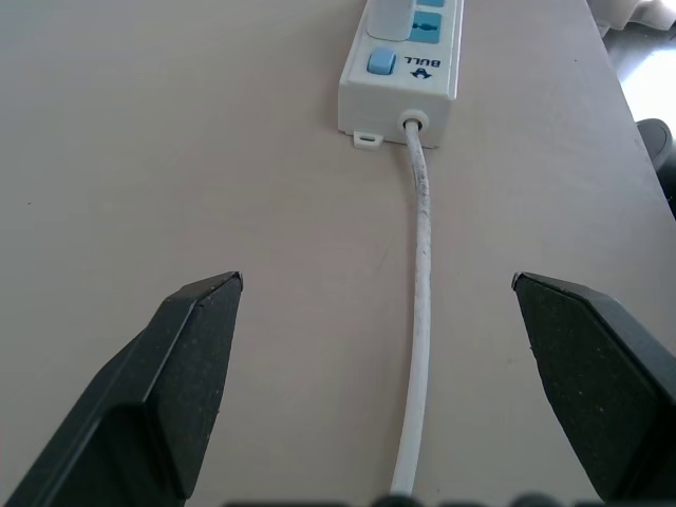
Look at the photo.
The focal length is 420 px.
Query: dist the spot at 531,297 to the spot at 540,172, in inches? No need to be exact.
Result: 6
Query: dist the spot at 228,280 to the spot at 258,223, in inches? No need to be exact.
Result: 4
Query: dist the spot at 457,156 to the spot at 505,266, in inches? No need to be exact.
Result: 3
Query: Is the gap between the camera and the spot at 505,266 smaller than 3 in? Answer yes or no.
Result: no
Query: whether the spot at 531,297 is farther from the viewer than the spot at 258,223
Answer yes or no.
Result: no
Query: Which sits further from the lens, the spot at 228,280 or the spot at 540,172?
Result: spot at 540,172
